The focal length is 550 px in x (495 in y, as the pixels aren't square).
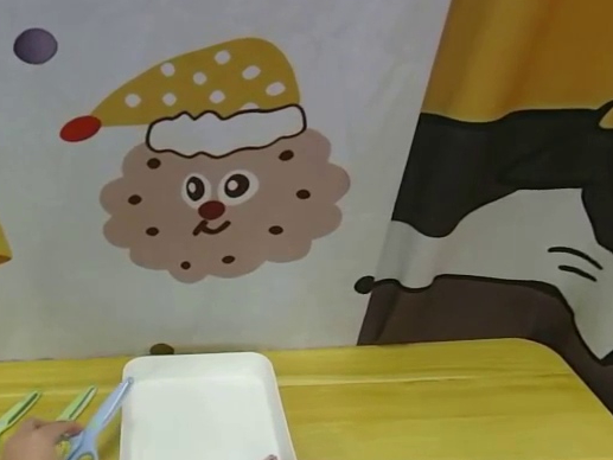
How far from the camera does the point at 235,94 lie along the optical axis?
0.535m

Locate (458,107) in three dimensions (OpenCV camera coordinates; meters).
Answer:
(0.142, -0.132, 0.623)

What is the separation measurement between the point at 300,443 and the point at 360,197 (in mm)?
319

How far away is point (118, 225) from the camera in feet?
1.935

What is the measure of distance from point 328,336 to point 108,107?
46.7 centimetres

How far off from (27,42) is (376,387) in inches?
23.89

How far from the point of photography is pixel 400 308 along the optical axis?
2.598 feet

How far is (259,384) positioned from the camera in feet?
2.233

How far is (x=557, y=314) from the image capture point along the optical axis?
2.778 feet

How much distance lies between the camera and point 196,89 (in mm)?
519

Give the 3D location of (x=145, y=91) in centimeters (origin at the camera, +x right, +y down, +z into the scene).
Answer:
(-14.5, -14.2, 50.3)

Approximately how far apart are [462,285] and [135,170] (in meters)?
0.463

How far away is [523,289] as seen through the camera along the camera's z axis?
827 millimetres

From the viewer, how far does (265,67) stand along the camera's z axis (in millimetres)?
531

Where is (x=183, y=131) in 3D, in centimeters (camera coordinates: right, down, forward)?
(-11.9, -10.8, 54.3)

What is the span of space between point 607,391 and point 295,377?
0.375 m

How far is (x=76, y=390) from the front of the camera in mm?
660

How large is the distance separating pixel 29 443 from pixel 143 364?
23.2 cm
